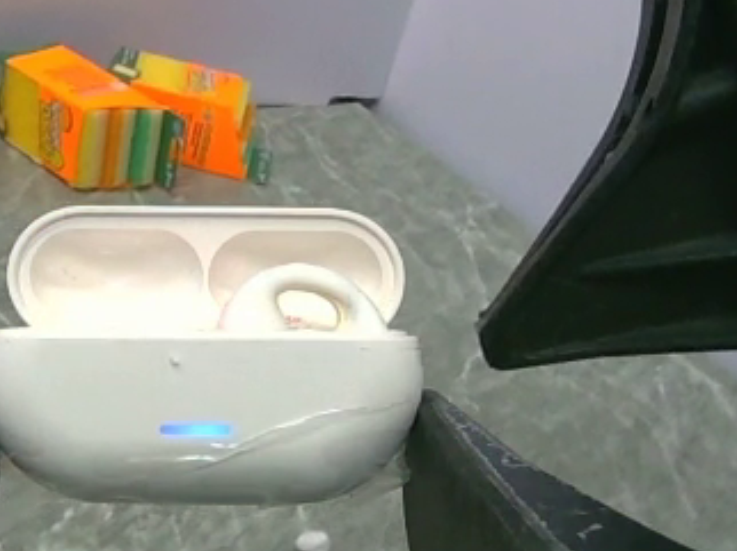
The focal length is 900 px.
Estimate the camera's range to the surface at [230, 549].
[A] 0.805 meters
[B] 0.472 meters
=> B
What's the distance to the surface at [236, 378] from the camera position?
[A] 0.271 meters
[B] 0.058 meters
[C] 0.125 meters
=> C
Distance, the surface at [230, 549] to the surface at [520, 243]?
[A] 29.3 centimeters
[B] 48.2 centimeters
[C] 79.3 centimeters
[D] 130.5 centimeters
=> B
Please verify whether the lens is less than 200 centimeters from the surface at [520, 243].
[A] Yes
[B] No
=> A
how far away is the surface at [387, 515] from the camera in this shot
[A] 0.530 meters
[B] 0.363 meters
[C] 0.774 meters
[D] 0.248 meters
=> A
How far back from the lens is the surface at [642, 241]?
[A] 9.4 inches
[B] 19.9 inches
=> A
